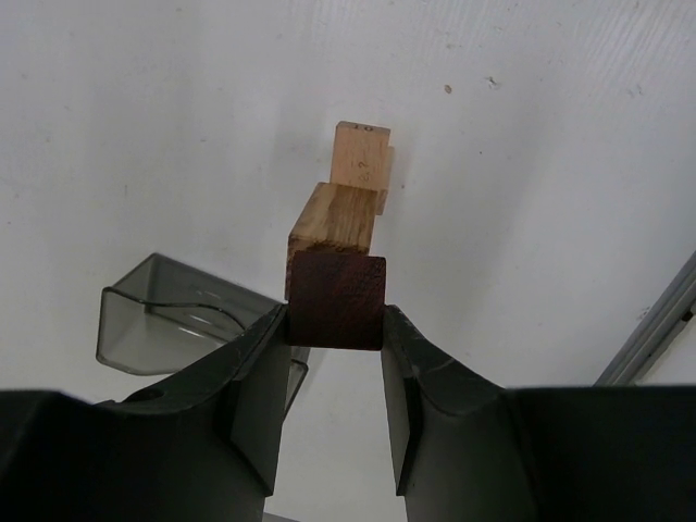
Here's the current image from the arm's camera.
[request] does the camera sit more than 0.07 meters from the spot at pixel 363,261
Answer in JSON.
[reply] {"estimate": true}
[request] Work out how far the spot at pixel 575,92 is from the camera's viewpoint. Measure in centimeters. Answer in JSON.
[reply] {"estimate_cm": 26.1}
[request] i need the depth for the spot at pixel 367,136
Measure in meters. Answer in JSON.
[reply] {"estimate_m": 0.188}
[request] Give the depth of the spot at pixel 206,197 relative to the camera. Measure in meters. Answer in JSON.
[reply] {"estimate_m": 0.326}
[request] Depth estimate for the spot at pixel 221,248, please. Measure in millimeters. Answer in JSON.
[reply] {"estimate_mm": 348}
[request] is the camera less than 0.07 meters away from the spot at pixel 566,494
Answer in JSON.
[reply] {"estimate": true}
